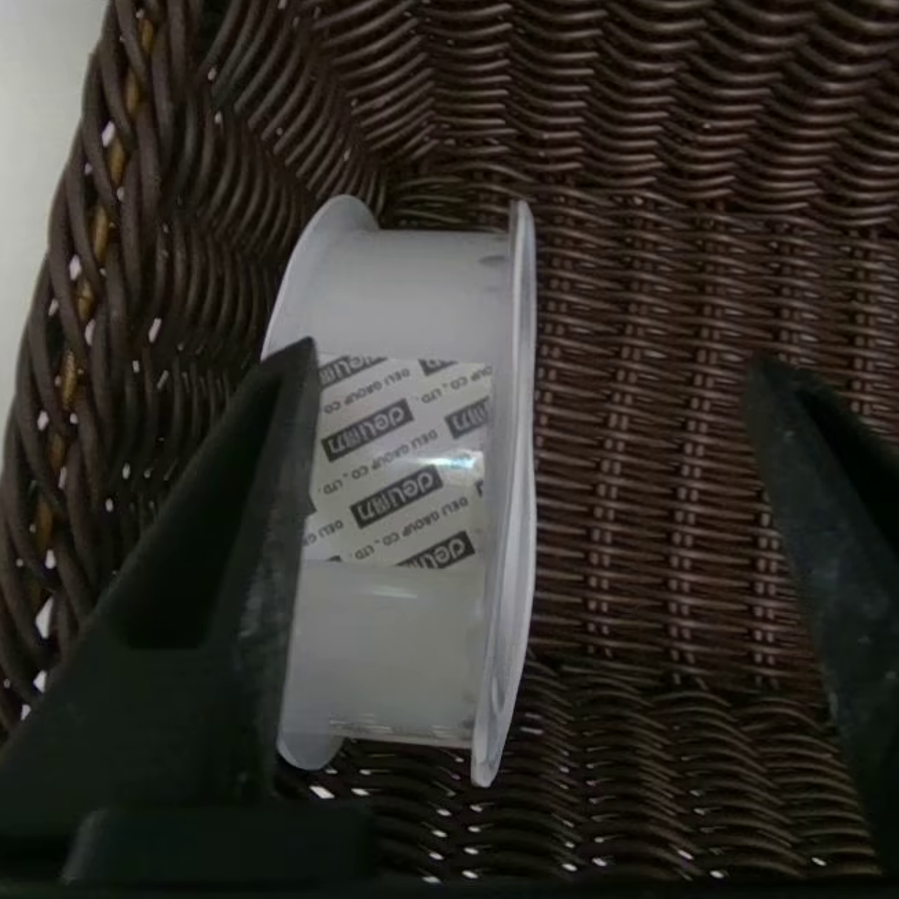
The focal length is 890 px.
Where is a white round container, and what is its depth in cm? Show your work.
Location: (409, 302)
Edges: (399, 231), (399, 741)
Size in pixels = 741 - 231 = 510 px
Physical size: about 8.3 cm
Distance from the camera = focal length * physical size / size in pixels = 890 * 8.3 / 510 = 14.5 cm
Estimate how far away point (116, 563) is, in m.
0.15
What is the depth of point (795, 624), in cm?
23.0
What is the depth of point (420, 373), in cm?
13.4
